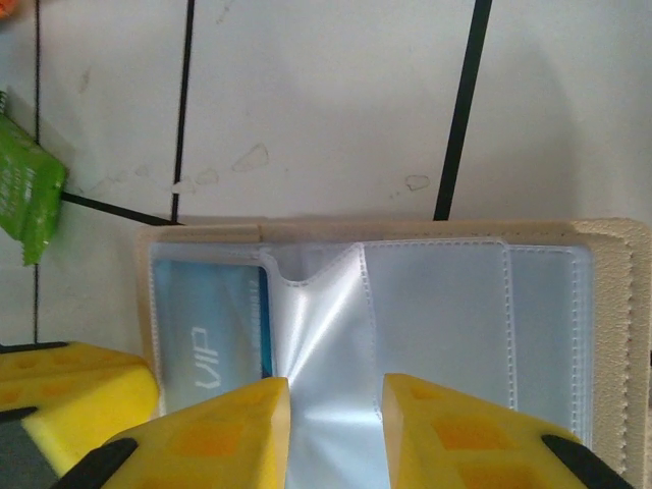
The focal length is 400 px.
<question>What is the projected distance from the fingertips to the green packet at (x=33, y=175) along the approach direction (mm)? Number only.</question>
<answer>100</answer>
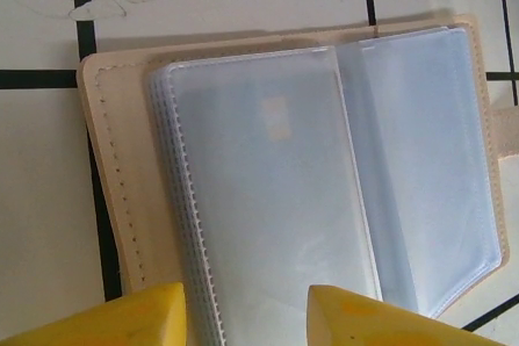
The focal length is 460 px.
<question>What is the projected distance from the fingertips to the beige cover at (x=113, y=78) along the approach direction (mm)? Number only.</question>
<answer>23</answer>
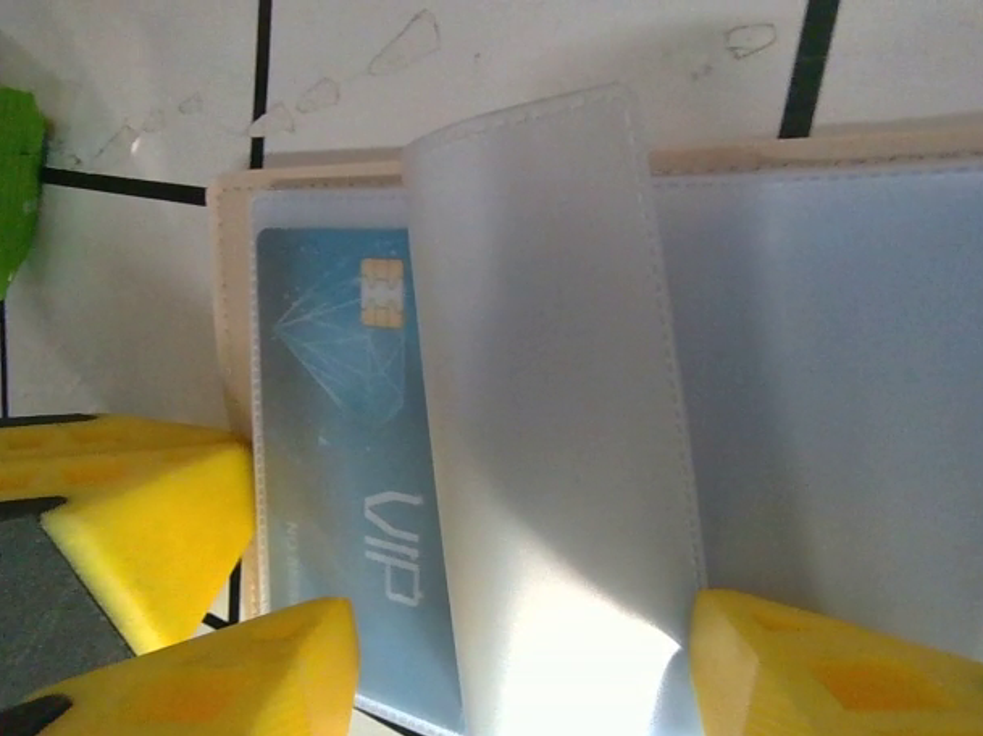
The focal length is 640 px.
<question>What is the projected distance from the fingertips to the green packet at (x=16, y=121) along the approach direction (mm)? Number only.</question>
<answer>93</answer>
